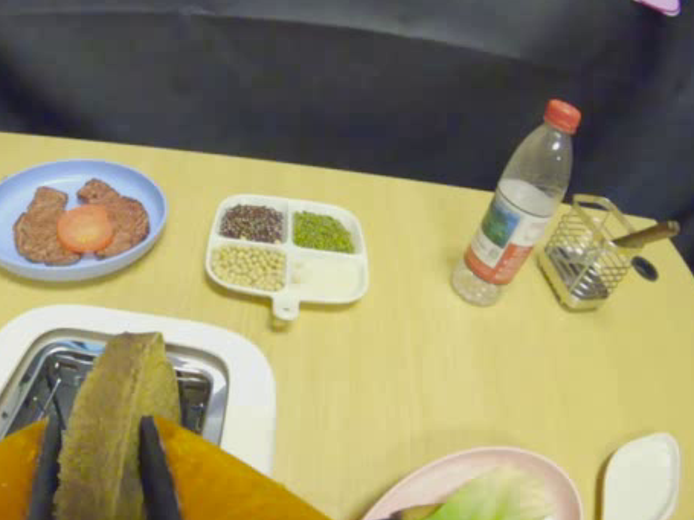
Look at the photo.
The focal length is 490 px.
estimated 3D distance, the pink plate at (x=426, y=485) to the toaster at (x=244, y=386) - 8.4 in
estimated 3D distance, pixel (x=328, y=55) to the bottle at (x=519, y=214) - 15.8 in
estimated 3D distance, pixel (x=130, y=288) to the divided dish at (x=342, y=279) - 7.9 in
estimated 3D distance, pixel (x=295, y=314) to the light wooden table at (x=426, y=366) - 5.2 in
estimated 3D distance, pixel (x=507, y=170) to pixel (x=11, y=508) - 18.1 in
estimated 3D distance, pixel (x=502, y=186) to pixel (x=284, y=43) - 15.7 in
